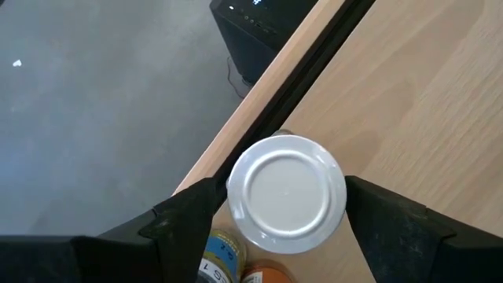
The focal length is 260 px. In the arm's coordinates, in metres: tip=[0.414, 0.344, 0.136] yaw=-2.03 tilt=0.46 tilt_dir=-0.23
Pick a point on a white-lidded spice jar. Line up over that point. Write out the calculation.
White-lidded spice jar: at (287, 193)
Spot straight below the gripper: (276, 188)
Error right in the image ≈ 0.004 m
Error up in the image ≈ -0.001 m
Image right, in the arm's axes = (cos(yaw), sin(yaw)) = (cos(-2.03), sin(-2.03)) = (-0.443, -0.896)
Image up, in the arm's axes = (-sin(yaw), cos(yaw)) = (0.896, -0.443)
Move = error right × image right + error up × image up = 0.004 × (-0.443, -0.896) + (-0.001) × (0.896, -0.443) = (-0.003, -0.003) m
Goal = tip + move = (0.414, 0.344) + (-0.003, -0.003) = (0.411, 0.341) m
Length of the move = √((-0.003)² + (-0.003)²) = 0.004 m
Already lined up (within 0.02 m)? 0.004 < 0.02, so yes
